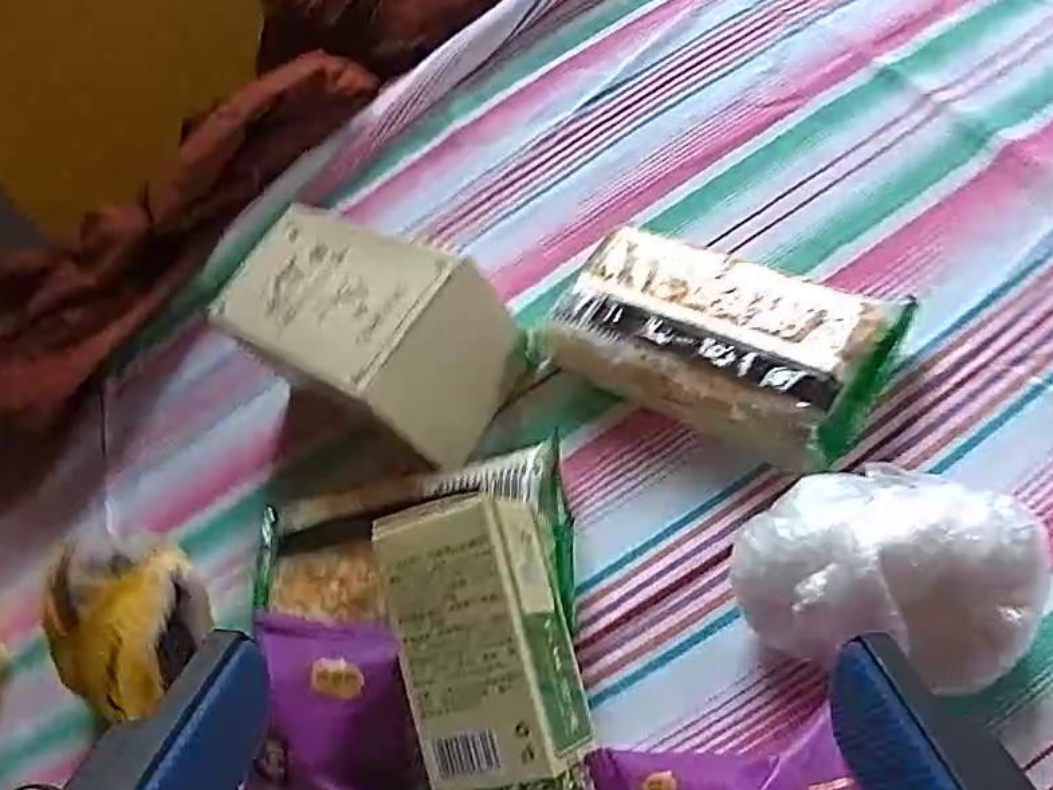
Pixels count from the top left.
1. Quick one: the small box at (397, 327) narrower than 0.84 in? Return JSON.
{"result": false}
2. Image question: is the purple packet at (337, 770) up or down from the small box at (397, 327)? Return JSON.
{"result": "down"}
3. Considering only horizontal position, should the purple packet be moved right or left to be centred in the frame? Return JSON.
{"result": "right"}
